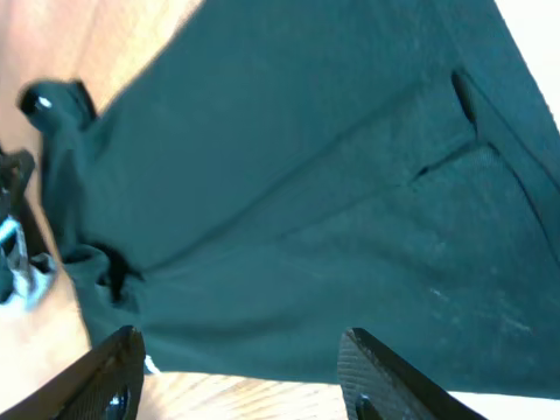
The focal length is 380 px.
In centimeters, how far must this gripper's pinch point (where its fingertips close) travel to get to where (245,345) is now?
28.9

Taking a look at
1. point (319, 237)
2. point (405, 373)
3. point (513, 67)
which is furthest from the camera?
point (319, 237)

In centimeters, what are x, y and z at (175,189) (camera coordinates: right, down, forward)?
(-10.4, -2.0, 36.9)

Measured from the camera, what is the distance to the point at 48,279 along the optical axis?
625 millimetres

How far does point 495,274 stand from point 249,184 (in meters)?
0.179

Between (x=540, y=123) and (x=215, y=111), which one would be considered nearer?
(x=540, y=123)

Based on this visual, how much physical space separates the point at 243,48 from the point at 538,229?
0.216 m

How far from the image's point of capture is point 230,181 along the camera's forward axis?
32.2 centimetres

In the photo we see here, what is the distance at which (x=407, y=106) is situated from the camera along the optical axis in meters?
0.224

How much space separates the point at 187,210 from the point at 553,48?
0.292 metres

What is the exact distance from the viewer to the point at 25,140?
0.556 m

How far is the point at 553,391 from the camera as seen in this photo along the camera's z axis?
22.0 centimetres

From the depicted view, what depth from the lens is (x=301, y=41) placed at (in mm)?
250

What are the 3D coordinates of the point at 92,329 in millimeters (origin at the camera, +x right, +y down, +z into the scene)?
(-298, 191, 573)

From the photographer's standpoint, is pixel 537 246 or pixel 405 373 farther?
pixel 537 246

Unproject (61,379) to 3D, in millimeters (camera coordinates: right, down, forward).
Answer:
(-38, 29, 61)

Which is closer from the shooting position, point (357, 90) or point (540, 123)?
point (540, 123)

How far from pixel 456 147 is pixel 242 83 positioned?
15.7cm

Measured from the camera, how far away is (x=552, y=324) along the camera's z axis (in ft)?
0.692

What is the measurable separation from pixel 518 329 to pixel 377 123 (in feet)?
0.457

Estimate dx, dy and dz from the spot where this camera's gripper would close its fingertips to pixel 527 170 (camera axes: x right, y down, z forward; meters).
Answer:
(0.133, -0.054, 0.106)

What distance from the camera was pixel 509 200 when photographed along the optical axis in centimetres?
20.8

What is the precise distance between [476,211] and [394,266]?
0.060 meters

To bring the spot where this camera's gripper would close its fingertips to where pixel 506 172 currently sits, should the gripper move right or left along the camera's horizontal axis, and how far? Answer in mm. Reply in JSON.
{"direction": "right", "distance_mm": 126}

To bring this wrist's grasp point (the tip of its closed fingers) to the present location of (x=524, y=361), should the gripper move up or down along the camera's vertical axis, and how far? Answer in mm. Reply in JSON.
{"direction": "down", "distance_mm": 49}

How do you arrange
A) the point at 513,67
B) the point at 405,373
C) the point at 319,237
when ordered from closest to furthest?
the point at 405,373 → the point at 513,67 → the point at 319,237

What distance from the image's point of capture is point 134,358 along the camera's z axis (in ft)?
0.292
